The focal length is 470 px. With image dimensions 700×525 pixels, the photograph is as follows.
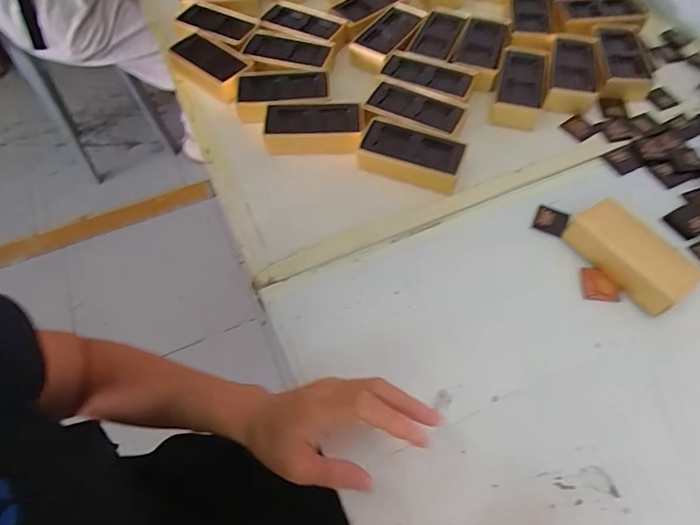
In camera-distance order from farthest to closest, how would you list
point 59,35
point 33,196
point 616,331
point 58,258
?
point 33,196, point 58,258, point 59,35, point 616,331

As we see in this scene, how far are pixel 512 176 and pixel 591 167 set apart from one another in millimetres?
93

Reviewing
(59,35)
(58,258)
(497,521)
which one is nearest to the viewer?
(497,521)

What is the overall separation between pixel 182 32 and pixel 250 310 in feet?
2.622

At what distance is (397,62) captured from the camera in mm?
604

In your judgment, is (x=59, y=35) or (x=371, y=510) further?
(x=59, y=35)

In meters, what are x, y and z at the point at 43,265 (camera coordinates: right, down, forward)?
(-0.882, 0.010, 1.344)

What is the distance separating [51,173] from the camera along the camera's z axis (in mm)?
1685

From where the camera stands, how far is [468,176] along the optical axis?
1.748ft

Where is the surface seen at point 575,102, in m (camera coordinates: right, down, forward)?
(0.280, -0.198, 0.578)

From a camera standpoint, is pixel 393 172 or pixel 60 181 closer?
pixel 393 172

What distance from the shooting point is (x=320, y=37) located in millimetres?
641

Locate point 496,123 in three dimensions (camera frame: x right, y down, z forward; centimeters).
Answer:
(18.3, -17.4, 58.4)

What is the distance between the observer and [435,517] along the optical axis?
35.7cm

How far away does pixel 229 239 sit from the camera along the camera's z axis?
1470mm

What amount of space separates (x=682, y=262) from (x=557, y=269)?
11.0cm

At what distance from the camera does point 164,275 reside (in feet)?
4.496

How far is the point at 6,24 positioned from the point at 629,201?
142.5 cm

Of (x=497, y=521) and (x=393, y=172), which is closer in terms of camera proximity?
(x=497, y=521)

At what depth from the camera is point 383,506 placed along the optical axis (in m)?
0.361

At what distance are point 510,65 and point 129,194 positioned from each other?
1465 millimetres

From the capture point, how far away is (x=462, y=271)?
47.4cm

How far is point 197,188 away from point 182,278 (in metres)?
0.403
